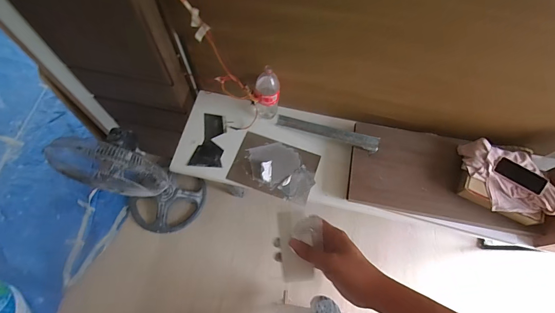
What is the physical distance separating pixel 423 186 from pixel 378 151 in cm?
22.1

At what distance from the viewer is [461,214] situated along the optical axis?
1.200 metres

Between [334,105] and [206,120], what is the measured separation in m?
0.607

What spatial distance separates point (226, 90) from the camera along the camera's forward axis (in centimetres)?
120.1

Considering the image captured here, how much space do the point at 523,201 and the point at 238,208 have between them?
54.52 inches

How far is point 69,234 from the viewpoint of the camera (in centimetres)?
188.2

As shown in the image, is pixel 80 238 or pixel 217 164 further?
pixel 80 238

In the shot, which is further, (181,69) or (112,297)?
(112,297)

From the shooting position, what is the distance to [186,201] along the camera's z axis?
194.7 cm

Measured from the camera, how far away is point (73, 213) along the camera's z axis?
1.888 m

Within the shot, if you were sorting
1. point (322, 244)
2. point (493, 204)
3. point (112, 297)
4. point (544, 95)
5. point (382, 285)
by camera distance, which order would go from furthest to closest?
point (112, 297)
point (544, 95)
point (493, 204)
point (322, 244)
point (382, 285)

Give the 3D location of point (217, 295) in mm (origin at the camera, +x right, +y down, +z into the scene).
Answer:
(-349, 811, 1786)

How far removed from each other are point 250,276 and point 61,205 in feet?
4.191

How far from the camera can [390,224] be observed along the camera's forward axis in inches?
74.91

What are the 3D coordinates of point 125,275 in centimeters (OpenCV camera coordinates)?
(-89.2, 69.7, 179.2)

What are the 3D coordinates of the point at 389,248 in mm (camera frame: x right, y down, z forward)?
(692, 571, 1896)

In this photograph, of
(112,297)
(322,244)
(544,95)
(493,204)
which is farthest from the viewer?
(112,297)

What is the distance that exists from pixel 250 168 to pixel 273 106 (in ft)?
0.939

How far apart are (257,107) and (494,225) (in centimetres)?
104.0

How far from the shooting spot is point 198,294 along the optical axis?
180.4 cm

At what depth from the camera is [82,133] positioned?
2138 millimetres

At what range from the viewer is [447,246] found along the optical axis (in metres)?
1.907
